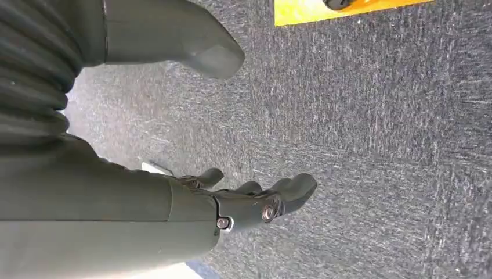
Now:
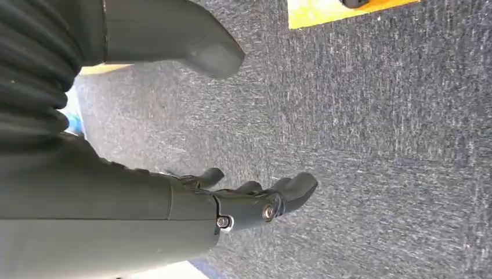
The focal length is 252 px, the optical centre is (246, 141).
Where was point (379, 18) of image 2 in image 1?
[359, 22]
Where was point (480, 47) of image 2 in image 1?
[447, 56]
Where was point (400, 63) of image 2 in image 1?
[377, 65]
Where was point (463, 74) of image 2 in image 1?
[431, 79]
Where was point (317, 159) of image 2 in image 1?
[297, 154]
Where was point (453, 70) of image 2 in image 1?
[423, 75]
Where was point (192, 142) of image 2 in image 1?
[177, 133]
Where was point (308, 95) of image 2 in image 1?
[291, 91]
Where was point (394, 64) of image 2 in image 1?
[371, 66]
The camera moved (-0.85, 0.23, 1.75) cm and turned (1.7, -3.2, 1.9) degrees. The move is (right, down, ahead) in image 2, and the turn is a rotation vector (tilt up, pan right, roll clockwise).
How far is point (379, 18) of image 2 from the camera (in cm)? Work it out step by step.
Match in image 1: (359, 22)
Lens distortion: small
Corrected for the turn = (359, 22) rotated by (-1.7, 3.2, -1.9) degrees = (371, 24)
Shift in x = 371 − 379 = -8 px, too small to triangulate
Depth ≈ 51.1 cm
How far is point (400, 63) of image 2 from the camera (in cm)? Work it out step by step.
Match in image 1: (377, 65)
Lens distortion: small
Corrected for the turn = (377, 65) rotated by (-1.7, 3.2, -1.9) degrees = (392, 66)
Shift in x = 392 − 400 = -8 px, too small to triangulate
Depth ≈ 50.2 cm
